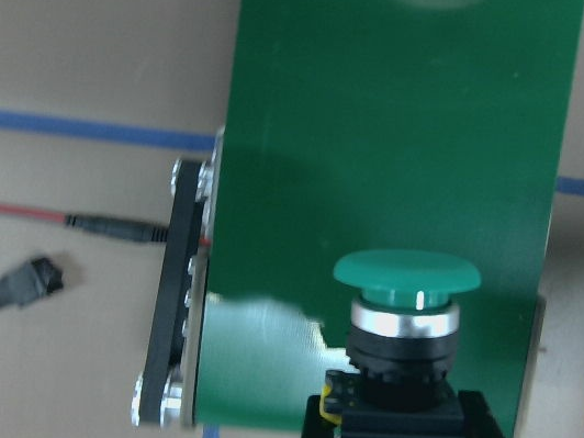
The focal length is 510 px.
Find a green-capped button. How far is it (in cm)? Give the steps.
Pixel: (418, 280)
Opposite edges: (333, 275), (480, 283)
Span in the image = √((480 - 333)² + (283 - 275)²) = 147 px
Actual span ≈ 4.3 cm
Distance from the camera = focal length × actual span / span in the image = 510 × 4.3 / 147 = 14.9 cm
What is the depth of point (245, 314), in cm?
22.6
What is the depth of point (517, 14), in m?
0.22
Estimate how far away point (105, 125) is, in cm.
28.1
